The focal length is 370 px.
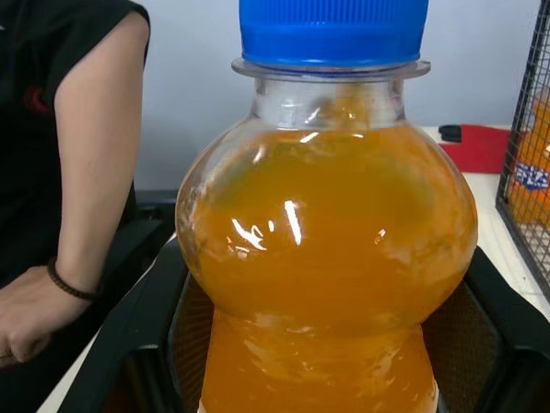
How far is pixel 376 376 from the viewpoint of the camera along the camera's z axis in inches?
2.94

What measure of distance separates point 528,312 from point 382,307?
0.026 meters

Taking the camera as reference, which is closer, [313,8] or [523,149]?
[313,8]

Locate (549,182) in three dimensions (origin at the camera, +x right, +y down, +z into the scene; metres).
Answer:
(0.252, -0.022, 0.329)

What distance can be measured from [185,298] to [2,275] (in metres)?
0.456

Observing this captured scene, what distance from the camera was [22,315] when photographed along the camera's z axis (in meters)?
0.374

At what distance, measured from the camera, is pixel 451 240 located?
63 mm

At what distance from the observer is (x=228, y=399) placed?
0.082 meters

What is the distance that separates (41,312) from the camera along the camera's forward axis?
1.239 feet

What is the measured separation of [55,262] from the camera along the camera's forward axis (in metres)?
0.401

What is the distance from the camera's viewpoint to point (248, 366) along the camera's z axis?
7.5 centimetres

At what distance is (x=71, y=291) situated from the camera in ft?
1.271

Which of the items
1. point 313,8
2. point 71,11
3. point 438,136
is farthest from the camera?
point 438,136

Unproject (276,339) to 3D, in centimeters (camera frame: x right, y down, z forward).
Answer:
(0.0, 2.5, 6.9)

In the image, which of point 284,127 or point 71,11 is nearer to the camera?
point 284,127

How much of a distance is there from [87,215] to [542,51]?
1.527 ft

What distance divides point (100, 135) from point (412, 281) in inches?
14.52

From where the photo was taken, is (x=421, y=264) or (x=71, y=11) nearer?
(x=421, y=264)

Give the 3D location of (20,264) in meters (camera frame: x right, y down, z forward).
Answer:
(-0.297, 0.068, 0.422)

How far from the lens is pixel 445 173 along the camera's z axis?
0.067m

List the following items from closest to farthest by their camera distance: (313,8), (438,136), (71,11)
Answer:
(313,8), (71,11), (438,136)

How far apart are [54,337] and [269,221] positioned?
0.437m

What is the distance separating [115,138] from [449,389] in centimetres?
37.4
